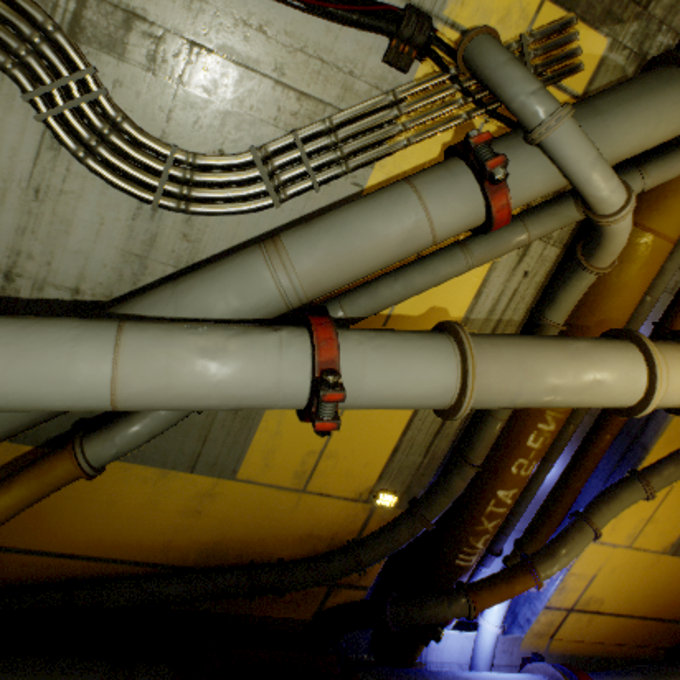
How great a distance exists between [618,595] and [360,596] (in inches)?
139

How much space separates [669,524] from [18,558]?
274 inches

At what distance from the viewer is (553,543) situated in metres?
5.58

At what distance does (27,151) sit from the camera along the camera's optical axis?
3200mm

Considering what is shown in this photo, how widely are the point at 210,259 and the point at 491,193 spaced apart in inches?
79.3

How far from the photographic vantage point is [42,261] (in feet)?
11.7

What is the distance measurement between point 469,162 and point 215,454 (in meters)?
3.14

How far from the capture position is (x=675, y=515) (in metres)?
6.68

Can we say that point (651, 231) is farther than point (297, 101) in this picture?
Yes

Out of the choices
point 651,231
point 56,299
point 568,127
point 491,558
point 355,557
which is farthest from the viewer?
point 491,558

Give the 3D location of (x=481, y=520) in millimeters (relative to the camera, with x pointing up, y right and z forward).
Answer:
(-1725, 1387, 5474)

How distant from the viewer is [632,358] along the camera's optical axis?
371cm

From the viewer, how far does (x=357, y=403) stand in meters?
3.23

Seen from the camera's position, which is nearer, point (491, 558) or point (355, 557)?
point (355, 557)

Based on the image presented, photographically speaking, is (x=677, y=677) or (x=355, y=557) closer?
(x=355, y=557)

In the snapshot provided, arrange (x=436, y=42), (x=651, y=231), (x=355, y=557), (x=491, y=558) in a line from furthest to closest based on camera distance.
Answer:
(x=491, y=558) → (x=355, y=557) → (x=651, y=231) → (x=436, y=42)

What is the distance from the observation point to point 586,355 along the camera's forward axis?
11.8ft

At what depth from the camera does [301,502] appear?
5144mm

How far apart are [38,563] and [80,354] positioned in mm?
2974

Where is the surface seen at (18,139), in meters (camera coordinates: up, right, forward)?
(1.26, -2.00, 3.16)

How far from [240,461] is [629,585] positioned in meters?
5.48

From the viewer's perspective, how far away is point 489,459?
208 inches

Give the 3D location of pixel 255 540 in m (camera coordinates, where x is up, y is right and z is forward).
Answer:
(-1.82, -0.79, 5.23)
